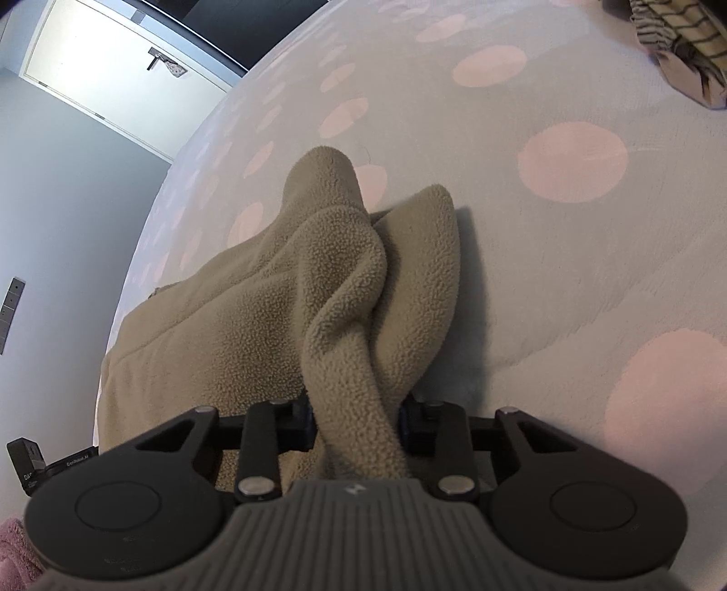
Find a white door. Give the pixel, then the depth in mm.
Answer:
[113, 77], 1497 mm

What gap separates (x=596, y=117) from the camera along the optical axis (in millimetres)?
158

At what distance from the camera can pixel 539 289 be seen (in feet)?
0.514

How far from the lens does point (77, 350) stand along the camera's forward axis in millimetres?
1327

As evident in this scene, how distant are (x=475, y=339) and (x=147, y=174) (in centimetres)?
269.5

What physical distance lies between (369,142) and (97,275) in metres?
1.989

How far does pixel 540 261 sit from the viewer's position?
16.1 centimetres

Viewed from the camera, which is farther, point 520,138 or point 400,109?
point 400,109

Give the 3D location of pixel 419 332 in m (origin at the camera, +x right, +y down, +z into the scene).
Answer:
(0.022, 0.009, 0.123)

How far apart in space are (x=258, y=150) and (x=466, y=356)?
495mm

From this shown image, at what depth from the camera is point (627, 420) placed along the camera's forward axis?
0.106m

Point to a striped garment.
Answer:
(677, 41)

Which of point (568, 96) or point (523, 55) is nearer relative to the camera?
point (568, 96)

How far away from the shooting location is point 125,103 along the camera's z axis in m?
1.718

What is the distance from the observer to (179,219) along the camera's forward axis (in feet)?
2.269

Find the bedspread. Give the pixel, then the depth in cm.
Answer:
(567, 272), 14.9 cm

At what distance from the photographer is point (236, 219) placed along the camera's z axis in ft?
1.436

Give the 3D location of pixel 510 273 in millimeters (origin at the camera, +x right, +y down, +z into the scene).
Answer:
(81, -18, 170)

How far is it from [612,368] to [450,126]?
0.215 meters

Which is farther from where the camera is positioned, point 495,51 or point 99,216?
point 99,216
